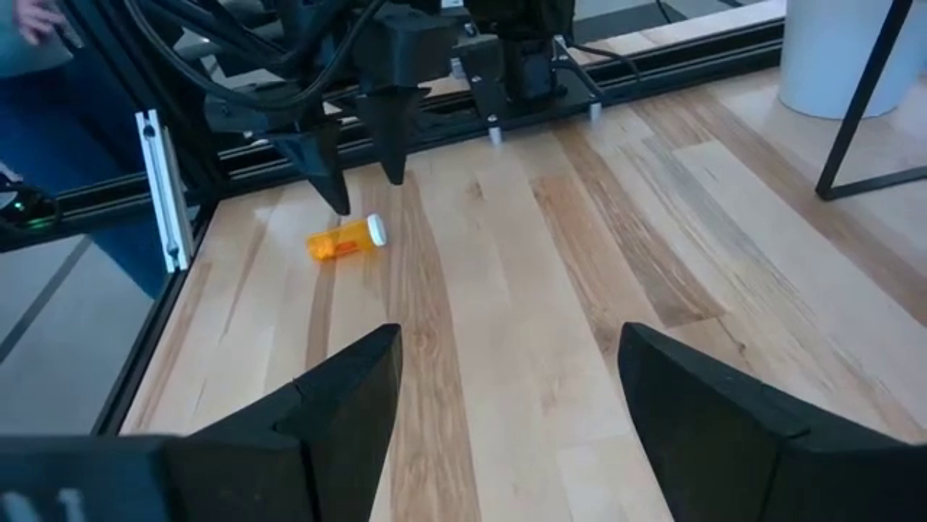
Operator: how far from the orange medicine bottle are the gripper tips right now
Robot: 31.0 cm
